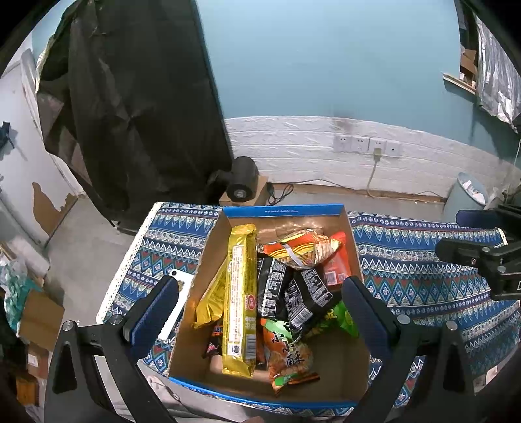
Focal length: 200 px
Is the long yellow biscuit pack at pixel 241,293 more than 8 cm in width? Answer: no
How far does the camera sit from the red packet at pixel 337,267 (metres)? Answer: 0.277 m
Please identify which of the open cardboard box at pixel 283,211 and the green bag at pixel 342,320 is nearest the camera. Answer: the green bag
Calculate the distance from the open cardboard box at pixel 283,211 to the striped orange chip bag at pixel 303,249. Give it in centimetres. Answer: 11.8 cm
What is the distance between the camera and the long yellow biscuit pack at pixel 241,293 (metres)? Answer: 0.245 m
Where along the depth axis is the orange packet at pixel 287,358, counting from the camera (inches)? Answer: 8.4 in
